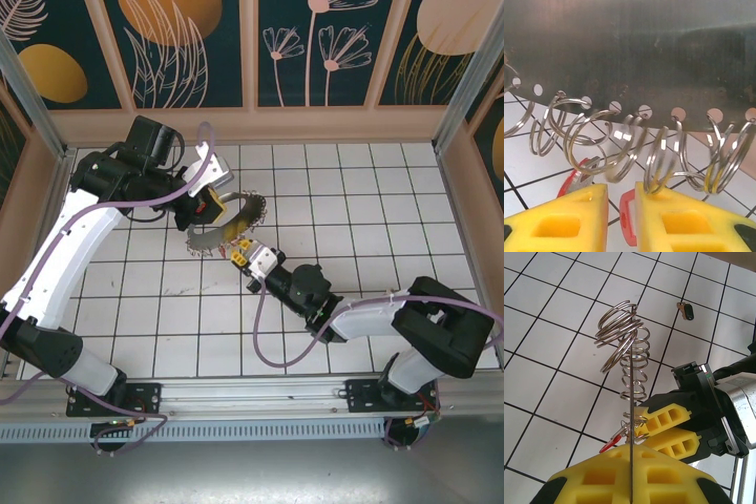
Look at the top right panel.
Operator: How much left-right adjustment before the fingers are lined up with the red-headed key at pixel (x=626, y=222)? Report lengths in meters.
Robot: 0.010 m right.
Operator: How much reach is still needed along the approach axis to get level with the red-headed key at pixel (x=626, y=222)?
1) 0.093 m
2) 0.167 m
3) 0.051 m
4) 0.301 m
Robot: 2
